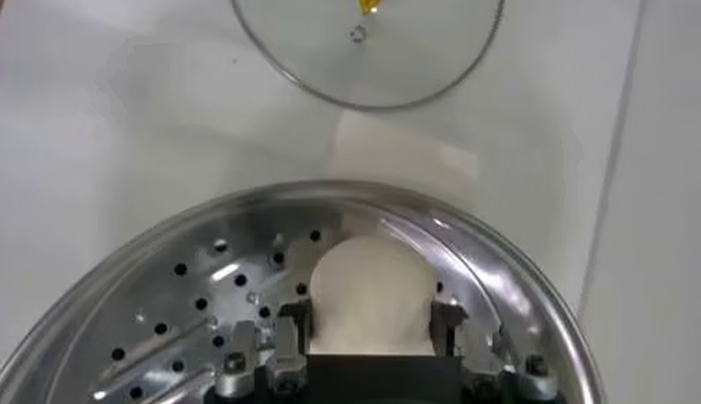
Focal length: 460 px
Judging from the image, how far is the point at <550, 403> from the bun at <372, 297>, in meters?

0.097 m

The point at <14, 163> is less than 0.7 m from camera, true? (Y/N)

Y

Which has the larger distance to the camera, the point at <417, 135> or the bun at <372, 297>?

the point at <417, 135>

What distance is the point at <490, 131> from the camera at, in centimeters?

47.6 cm

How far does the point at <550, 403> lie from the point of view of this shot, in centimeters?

14.4 cm

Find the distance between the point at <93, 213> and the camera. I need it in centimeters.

38.0 cm

